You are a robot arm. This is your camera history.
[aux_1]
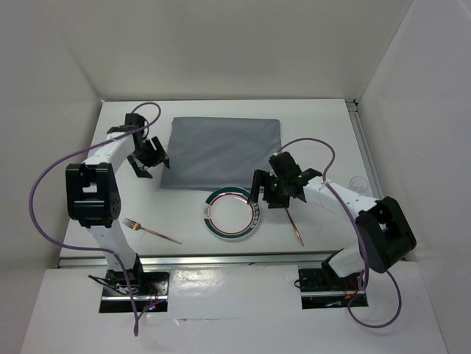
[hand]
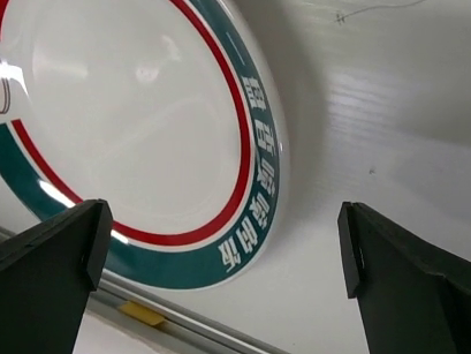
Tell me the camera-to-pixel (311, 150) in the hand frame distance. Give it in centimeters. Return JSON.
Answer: {"estimate_cm": 19.0}
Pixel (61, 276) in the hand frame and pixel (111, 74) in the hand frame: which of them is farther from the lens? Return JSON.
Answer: {"estimate": "pixel (111, 74) in the hand frame"}
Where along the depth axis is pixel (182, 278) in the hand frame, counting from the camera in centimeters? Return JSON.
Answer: {"estimate_cm": 24.8}
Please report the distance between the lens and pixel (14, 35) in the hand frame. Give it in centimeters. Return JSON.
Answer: {"estimate_cm": 23.5}
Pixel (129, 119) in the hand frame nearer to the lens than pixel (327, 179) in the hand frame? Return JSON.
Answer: {"estimate": false}
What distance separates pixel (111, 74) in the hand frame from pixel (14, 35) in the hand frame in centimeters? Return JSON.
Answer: {"estimate_cm": 6.2}
